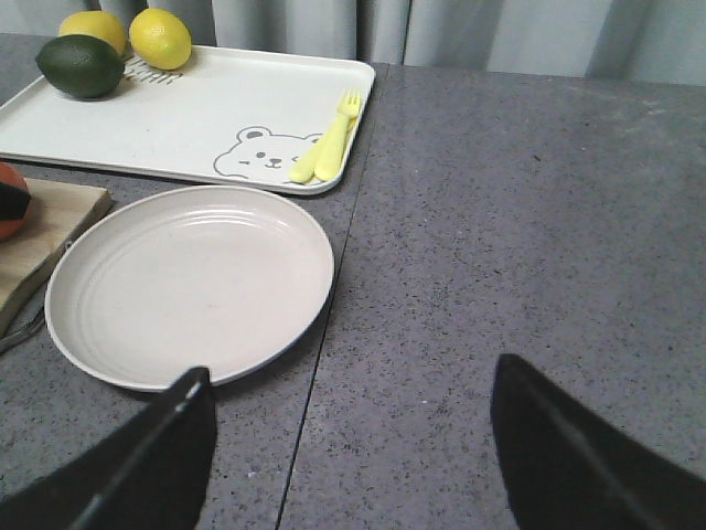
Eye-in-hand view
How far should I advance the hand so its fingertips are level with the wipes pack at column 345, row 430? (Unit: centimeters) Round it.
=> I don't see any wipes pack in this image.
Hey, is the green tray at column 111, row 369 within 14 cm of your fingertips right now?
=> I can't find the green tray in this picture.
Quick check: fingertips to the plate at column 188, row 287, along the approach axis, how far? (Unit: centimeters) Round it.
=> roughly 28 cm
